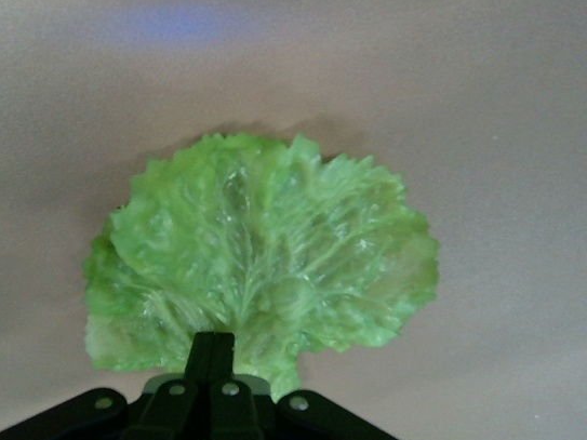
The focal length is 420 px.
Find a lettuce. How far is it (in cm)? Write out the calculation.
Pixel: (258, 240)
Opposite edges: (101, 234), (433, 291)
Apparent span = sqrt((433 - 101)^2 + (291 - 234)^2) = 337 px
Physical span: about 11.4 cm
Distance from the camera = focal length * physical span / apparent span = 420 * 11.4 / 337 = 14.2 cm
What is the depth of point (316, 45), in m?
0.114
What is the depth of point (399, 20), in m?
0.112
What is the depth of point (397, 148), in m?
0.134
